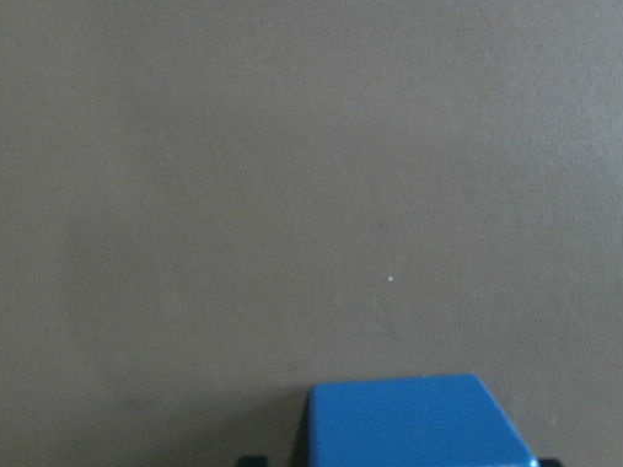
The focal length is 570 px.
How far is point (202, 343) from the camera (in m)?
0.164
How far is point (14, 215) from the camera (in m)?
0.159
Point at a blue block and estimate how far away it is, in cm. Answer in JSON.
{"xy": [422, 423], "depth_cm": 14.0}
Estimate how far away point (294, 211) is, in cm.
16.4
